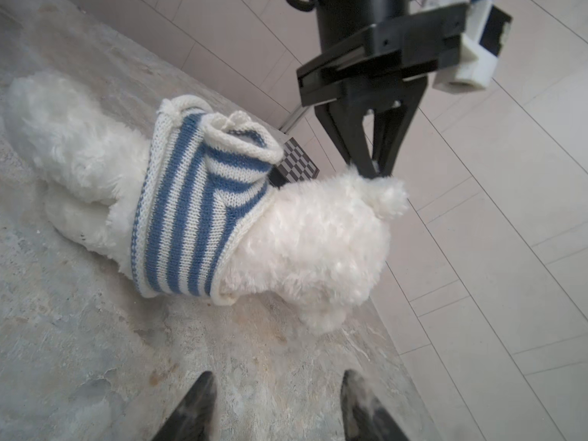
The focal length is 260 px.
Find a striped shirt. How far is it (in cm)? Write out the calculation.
Location: (190, 213)
Edge pixels: (141, 189), (260, 216)
Apparent span = √((260 − 141)² + (216 − 189)²) = 122 px
Physical span ≈ 7.5 cm
Distance = focal length × physical span / apparent span = 260 × 7.5 / 122 = 16.0 cm
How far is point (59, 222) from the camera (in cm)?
22.5
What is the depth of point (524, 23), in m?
0.542
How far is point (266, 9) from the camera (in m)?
0.604
